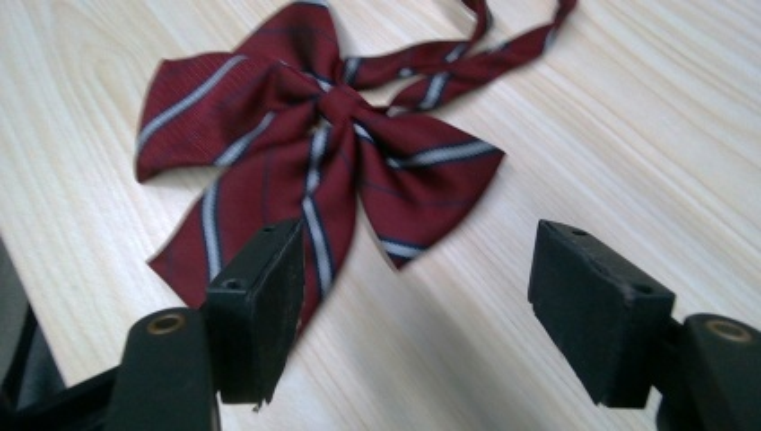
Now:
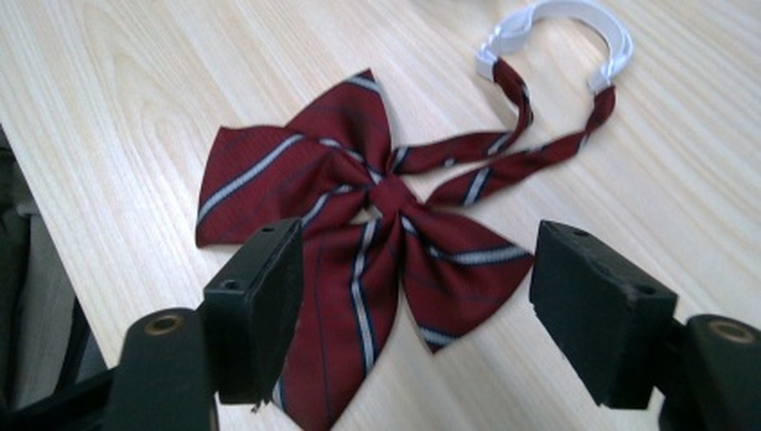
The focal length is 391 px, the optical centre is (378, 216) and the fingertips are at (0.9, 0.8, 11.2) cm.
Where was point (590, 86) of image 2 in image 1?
out of view
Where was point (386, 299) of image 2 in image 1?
[343, 213]
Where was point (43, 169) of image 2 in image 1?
out of view
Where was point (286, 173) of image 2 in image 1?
[229, 91]
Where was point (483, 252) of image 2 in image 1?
[446, 149]
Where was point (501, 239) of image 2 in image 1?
[466, 135]
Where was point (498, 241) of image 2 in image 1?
[462, 137]
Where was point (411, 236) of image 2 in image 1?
[367, 144]
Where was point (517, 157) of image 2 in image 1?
[478, 58]
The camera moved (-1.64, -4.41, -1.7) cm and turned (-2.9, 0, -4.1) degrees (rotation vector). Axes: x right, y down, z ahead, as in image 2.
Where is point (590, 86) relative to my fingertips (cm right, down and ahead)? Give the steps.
In image 1: out of view, so can't triangulate
Estimated depth ~ 19.1 cm
Right of the camera = (x - centre x) * depth / focal length = (590 - 378) * 19.1 / 391 = 10.4 cm
Down from the camera = (y - centre y) * depth / focal length = (86 - 216) * 19.1 / 391 = -6.4 cm
Offset = (right, down, depth) - fingertips = (10.4, -6.4, 19.1) - (0.9, 0.8, 11.2) = (9.5, -7.2, 7.9) cm
Would closing now pinch that exact spot? no
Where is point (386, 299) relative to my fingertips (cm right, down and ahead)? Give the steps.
In image 1: (343, 213)
Lens distortion: small
Without the rotation = (343, 213) rotated by (2.9, 0, 4.1) degrees = (344, 191)
Shift in y = 191 - 299 = -108 px
Pixels from centre = 191 - 216 = -25 px
Depth = (focal length * move down - pixels from centre * move ahead) / shift = (391 * (-4.41) - (-25) * (-1.7)) / (-108) = (-1724.31 - 42.5) / (-108) = -1766.81 / (-108) = 16.4 cm
Right of the camera = (x - centre x) * depth / focal length = (386 - 378) * 16.4 / 391 = 0.3 cm
Down from the camera = (y - centre y) * depth / focal length = (299 - 216) * 16.4 / 391 = 3.5 cm
Offset = (right, down, depth) - fingertips = (0.3, 3.5, 16.4) - (0.9, 0.8, 11.2) = (-0.6, 2.7, 5.2) cm
Would closing now pinch that exact spot? no
